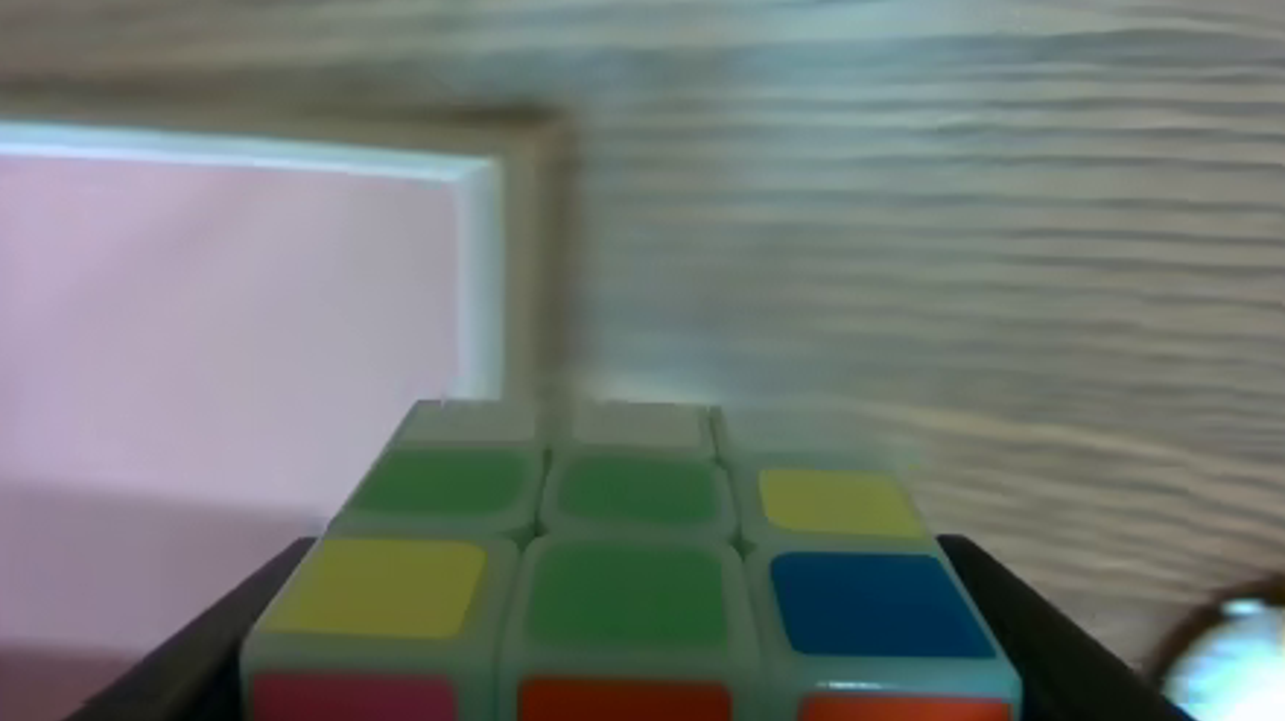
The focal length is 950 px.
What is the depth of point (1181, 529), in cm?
28.8
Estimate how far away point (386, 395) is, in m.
0.30
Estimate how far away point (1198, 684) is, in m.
0.29
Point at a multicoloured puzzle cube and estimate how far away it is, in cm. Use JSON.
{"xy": [591, 596], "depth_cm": 7.2}
